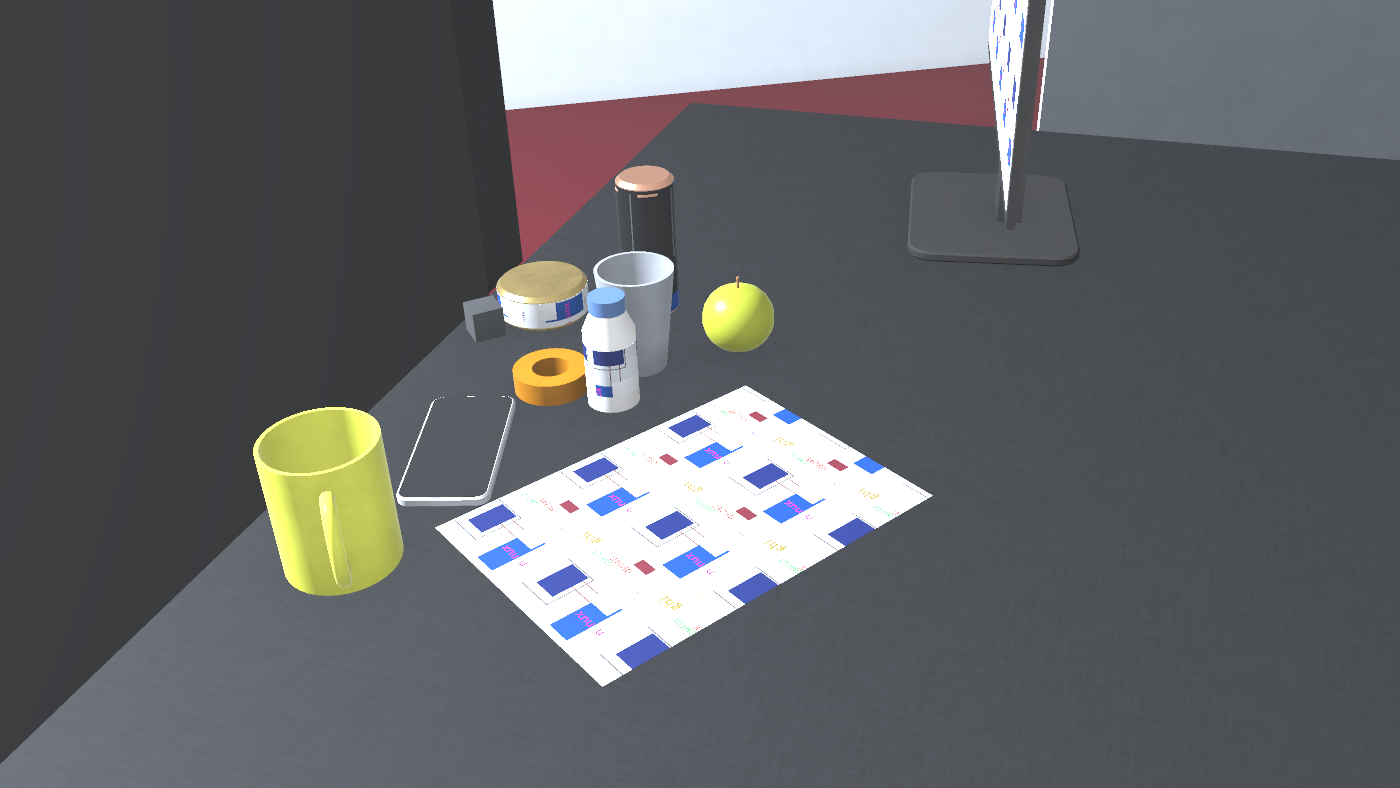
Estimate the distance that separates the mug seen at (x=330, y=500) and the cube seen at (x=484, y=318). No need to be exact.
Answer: about 37 cm
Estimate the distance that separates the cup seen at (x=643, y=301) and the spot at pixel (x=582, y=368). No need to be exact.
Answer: about 8 cm
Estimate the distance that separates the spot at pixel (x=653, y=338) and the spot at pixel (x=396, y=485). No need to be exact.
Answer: about 25 cm
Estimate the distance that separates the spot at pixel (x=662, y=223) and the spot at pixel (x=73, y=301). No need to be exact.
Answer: about 57 cm
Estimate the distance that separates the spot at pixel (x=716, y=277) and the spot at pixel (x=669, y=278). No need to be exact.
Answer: about 21 cm
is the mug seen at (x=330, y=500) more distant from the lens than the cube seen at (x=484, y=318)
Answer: no
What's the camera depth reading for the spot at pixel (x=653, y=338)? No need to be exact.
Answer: about 106 cm
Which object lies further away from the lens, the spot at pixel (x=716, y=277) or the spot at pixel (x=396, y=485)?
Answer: the spot at pixel (x=716, y=277)
